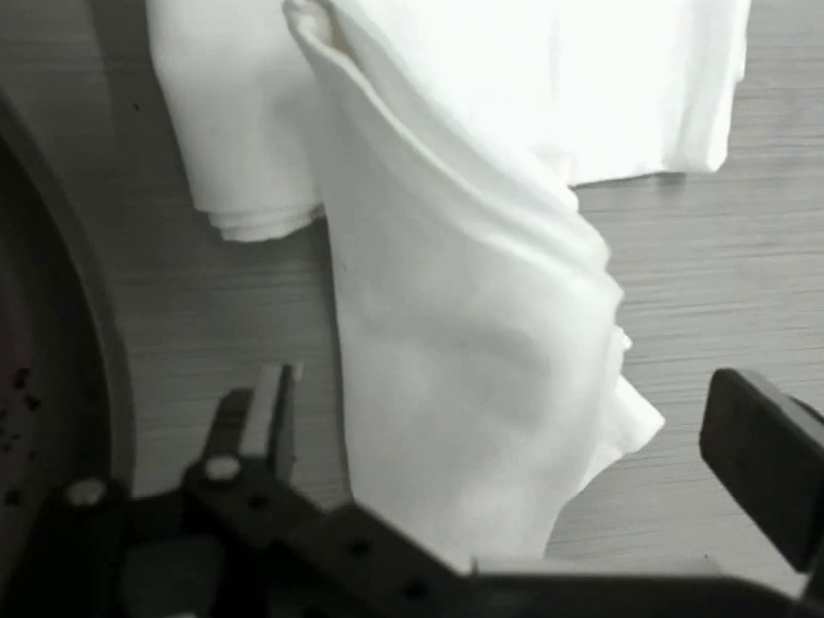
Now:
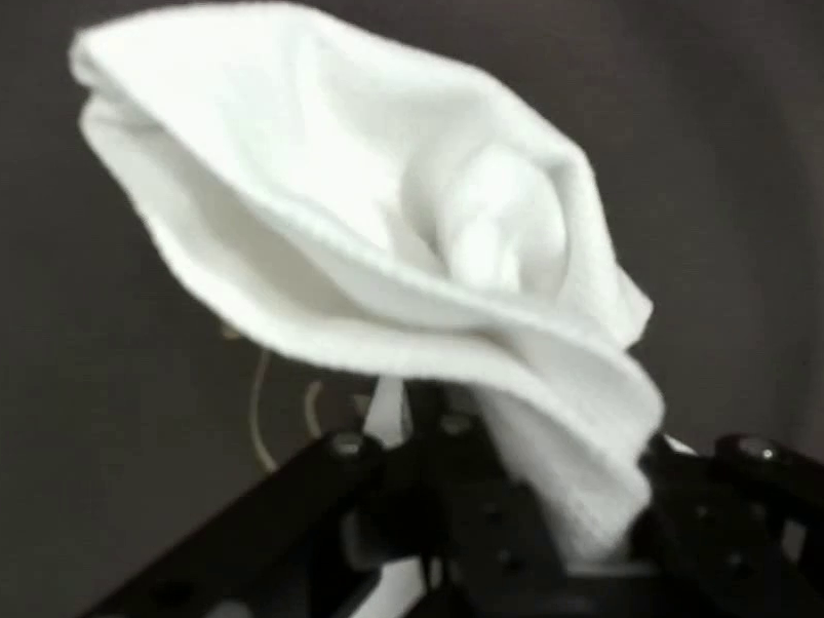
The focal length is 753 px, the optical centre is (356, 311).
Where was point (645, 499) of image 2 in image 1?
on the gripper
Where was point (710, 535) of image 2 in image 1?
on the gripper
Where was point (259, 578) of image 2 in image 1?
on the gripper
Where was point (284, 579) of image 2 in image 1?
on the gripper
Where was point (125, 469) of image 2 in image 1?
out of view
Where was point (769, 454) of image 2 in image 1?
on the gripper
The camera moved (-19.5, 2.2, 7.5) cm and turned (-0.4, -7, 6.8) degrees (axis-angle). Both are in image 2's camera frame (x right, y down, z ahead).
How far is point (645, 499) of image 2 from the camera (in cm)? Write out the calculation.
In image 1: it moves with the camera, so can't triangulate
Depth ≈ 10.8 cm
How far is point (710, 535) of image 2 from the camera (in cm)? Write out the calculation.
In image 1: it moves with the camera, so can't triangulate
Depth ≈ 9.4 cm
